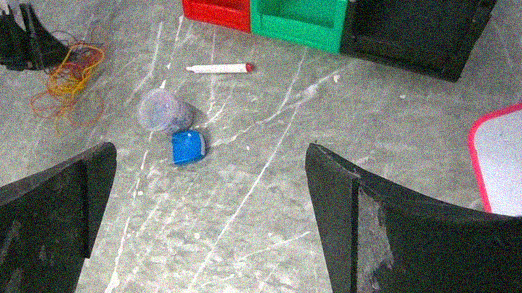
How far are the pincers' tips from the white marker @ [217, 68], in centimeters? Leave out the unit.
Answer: 33.9
